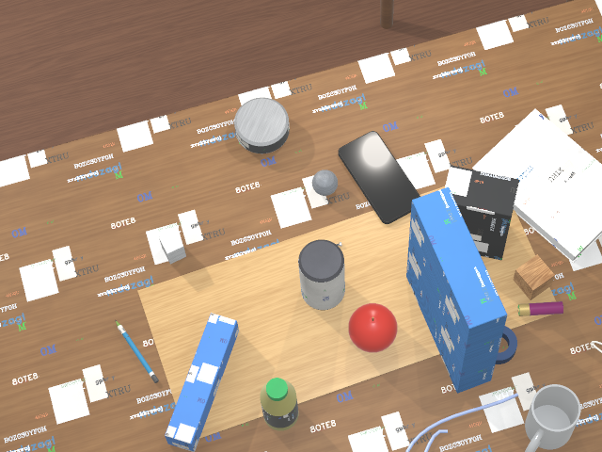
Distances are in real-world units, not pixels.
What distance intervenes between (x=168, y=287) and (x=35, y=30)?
1229 mm

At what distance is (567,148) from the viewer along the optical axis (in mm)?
2385

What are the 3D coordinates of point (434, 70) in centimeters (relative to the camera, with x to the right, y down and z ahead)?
(21.2, -24.8, 247.5)

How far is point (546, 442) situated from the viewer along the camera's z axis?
2191 mm

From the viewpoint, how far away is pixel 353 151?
2412 mm

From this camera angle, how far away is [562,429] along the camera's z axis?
2.138 metres

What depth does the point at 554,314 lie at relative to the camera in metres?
2.293

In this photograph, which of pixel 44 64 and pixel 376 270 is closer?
pixel 376 270

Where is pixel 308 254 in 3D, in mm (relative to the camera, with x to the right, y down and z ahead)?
(10, 41, 2222)

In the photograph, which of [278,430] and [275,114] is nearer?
[278,430]

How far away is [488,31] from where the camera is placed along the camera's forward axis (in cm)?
250.0

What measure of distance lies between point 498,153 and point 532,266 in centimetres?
20.2

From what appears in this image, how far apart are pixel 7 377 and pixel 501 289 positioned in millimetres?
747

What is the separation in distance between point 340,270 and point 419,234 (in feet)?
0.506

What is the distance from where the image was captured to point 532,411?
215.0 cm

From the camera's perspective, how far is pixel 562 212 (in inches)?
92.22

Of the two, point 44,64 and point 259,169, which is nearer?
point 259,169
